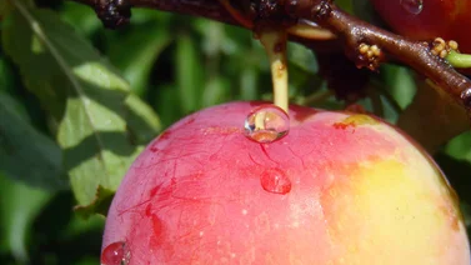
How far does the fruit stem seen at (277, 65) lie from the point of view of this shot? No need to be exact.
16 centimeters
